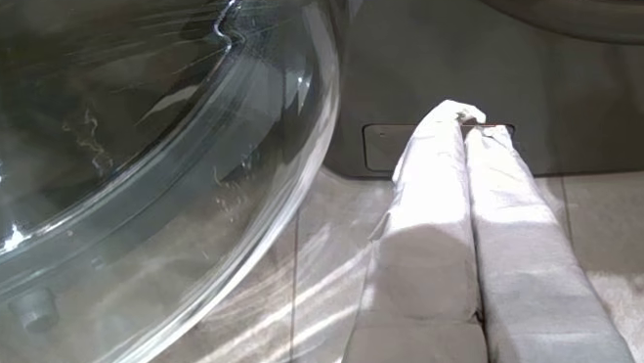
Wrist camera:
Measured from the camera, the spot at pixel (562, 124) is 26.8 in away.
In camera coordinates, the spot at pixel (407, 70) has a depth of 23.6 in.
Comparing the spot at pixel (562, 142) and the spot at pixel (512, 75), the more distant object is the spot at pixel (562, 142).
